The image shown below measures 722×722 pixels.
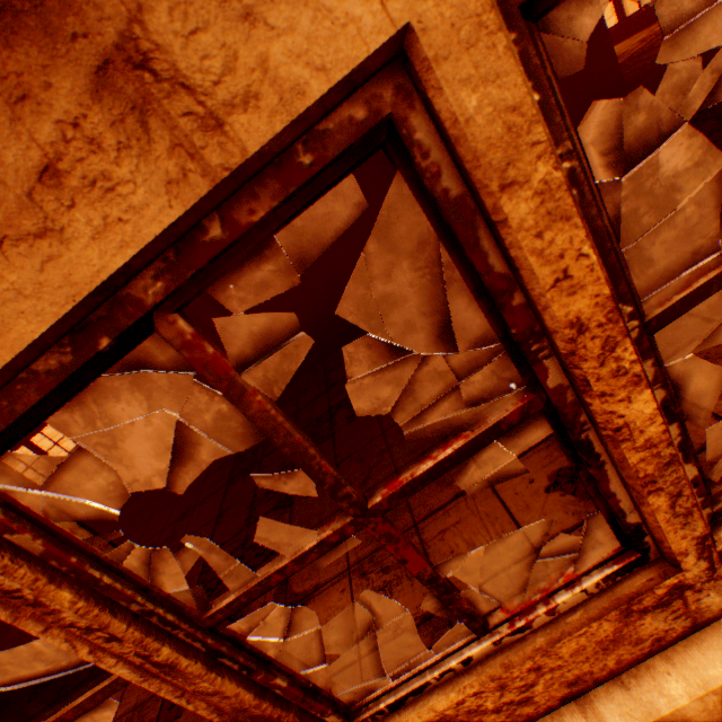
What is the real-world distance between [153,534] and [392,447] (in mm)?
3870

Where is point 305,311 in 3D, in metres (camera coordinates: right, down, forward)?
(-1.28, -1.12, 8.27)

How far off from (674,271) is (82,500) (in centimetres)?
1229

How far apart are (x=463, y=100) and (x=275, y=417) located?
0.69 m

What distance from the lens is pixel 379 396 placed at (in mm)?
3982

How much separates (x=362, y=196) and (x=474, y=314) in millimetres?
4692

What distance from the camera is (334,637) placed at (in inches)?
84.2

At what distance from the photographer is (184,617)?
3.28ft

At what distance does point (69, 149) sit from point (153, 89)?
152mm

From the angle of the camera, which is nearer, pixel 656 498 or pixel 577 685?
pixel 656 498

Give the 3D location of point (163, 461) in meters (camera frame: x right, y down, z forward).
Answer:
(-4.04, 2.06, 7.38)

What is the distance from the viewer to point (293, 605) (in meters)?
2.51

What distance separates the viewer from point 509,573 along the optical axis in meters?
1.82

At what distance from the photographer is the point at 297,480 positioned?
12.2 ft

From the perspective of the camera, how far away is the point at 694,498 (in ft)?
3.28

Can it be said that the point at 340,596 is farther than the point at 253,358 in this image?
No

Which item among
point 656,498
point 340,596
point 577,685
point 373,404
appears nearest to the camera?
point 656,498

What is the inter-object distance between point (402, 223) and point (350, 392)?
486 cm

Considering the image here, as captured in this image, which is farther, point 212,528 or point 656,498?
point 212,528

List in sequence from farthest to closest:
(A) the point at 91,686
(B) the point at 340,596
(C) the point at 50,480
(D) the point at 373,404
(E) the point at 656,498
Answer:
1. (C) the point at 50,480
2. (D) the point at 373,404
3. (B) the point at 340,596
4. (A) the point at 91,686
5. (E) the point at 656,498

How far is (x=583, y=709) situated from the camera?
128cm

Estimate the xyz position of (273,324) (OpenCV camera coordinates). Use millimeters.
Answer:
(-2004, -840, 8273)

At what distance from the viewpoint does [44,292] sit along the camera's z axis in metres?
0.59
